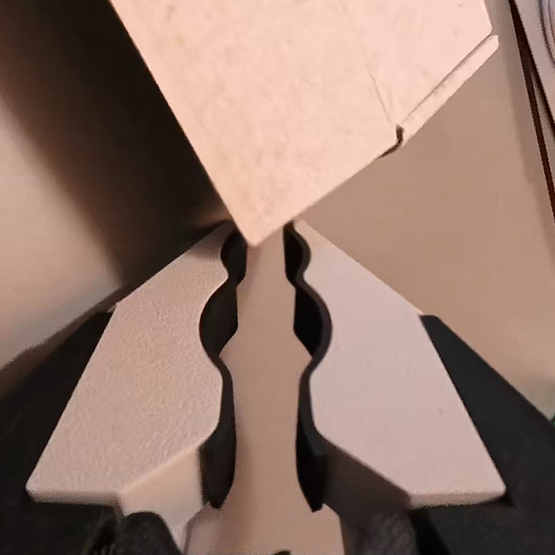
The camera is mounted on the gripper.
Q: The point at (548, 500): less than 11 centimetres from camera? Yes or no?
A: yes
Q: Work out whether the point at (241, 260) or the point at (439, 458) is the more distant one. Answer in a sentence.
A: The farther one is the point at (241, 260).
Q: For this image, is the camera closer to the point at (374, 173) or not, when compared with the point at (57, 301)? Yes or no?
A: no
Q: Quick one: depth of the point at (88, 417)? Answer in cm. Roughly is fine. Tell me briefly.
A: About 7 centimetres.
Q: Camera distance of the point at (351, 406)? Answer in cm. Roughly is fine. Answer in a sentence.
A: That's 8 centimetres.
